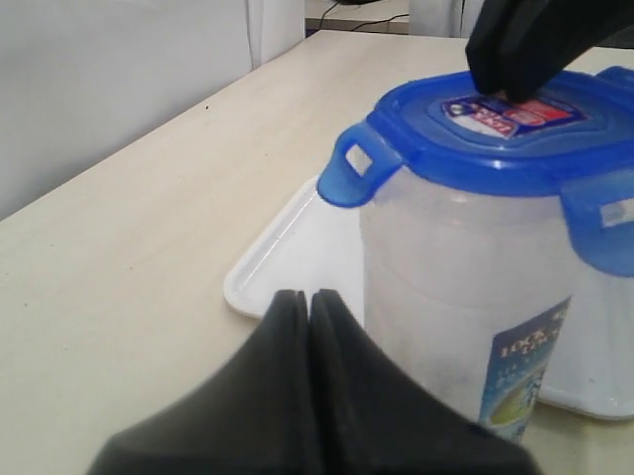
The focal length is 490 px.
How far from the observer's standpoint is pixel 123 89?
1.835 feet

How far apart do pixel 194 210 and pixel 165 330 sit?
0.147 m

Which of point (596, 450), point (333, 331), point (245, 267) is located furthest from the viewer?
point (245, 267)

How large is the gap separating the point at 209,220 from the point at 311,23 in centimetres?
76.7

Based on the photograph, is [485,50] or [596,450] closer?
[485,50]

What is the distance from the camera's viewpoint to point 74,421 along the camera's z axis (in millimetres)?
276

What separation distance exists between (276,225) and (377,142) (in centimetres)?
27.6

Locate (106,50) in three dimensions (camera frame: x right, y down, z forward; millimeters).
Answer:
(-226, -201, 525)

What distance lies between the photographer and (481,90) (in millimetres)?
156

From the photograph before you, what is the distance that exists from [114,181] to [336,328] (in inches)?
18.01

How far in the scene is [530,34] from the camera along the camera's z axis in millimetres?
134

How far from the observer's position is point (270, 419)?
0.216ft

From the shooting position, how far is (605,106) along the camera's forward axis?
0.145 m

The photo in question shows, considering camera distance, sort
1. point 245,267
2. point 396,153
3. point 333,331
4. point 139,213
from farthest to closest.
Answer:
point 139,213
point 245,267
point 396,153
point 333,331

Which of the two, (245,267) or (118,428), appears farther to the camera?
(245,267)

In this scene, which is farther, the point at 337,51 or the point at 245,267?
the point at 337,51

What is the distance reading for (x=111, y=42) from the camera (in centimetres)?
53.0

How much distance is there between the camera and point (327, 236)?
40.0 cm

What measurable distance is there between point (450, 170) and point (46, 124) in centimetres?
47.6

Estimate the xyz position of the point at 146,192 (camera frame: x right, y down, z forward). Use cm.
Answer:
(-16.4, -4.4, 47.5)

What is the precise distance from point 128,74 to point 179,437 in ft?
1.898

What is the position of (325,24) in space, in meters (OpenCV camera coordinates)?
(0.017, -0.457, 1.047)

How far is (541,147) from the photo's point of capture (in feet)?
0.414
